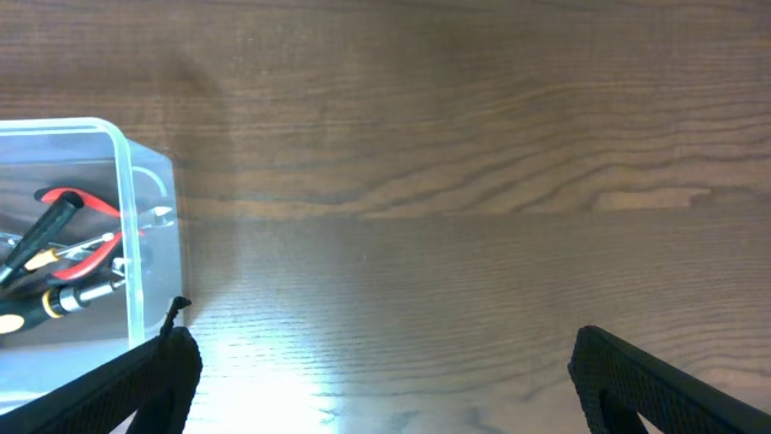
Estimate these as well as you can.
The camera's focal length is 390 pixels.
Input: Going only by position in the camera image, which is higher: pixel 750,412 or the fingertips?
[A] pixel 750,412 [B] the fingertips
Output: [B]
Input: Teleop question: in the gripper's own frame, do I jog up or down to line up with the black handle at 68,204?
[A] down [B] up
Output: [A]
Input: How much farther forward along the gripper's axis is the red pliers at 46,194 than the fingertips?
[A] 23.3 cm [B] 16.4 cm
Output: [A]
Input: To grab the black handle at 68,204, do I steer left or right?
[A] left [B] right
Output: [A]
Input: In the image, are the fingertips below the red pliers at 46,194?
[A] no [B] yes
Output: [B]
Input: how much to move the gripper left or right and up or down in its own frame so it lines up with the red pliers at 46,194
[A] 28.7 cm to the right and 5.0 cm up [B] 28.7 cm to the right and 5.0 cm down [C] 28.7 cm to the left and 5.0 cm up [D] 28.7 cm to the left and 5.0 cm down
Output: [D]
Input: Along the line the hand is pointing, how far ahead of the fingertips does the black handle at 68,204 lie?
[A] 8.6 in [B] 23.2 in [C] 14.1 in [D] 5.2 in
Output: [A]
